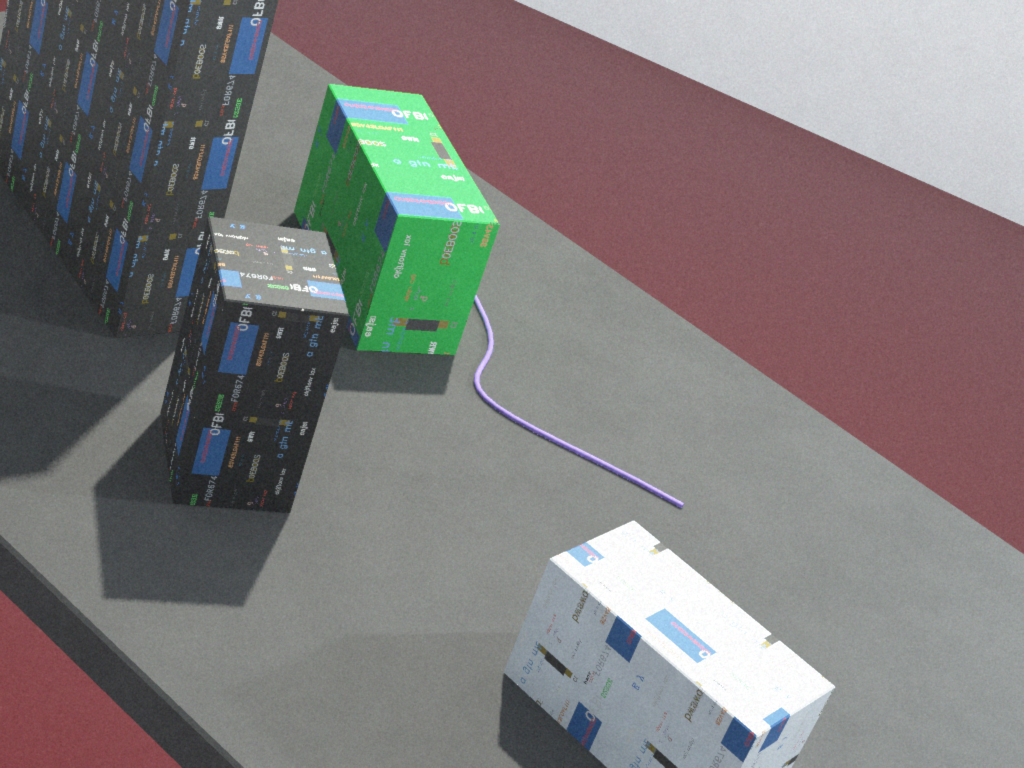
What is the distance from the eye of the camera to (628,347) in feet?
3.989

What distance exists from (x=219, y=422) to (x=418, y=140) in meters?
0.301

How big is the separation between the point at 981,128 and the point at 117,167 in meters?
3.221

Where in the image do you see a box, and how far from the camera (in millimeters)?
(660, 663), 841 millimeters

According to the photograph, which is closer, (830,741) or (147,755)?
(830,741)

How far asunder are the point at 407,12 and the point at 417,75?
31.2 centimetres

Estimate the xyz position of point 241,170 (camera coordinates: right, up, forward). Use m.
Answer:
(-0.186, 0.147, 1.254)

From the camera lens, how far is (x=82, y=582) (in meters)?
0.877

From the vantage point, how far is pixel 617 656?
0.858 meters

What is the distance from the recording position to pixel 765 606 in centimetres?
102.6

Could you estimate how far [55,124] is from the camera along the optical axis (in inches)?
42.55

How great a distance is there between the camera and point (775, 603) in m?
1.031

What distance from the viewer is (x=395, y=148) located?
1.130 metres

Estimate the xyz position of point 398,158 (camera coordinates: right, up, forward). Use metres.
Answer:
(-0.070, 0.138, 1.121)

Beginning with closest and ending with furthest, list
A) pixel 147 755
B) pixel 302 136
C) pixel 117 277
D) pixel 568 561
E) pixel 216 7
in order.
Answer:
pixel 568 561 → pixel 216 7 → pixel 117 277 → pixel 302 136 → pixel 147 755

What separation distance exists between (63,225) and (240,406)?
0.787 ft

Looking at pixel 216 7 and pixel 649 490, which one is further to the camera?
pixel 649 490

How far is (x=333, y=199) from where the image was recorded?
45.69 inches
